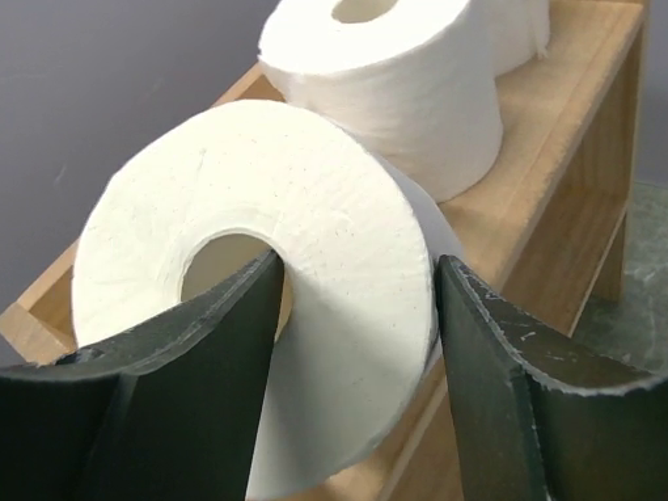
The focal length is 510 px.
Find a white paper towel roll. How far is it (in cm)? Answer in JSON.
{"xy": [377, 45], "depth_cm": 22.1}
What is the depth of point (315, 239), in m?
0.14
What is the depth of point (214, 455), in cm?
8.5
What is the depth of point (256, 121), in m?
0.14
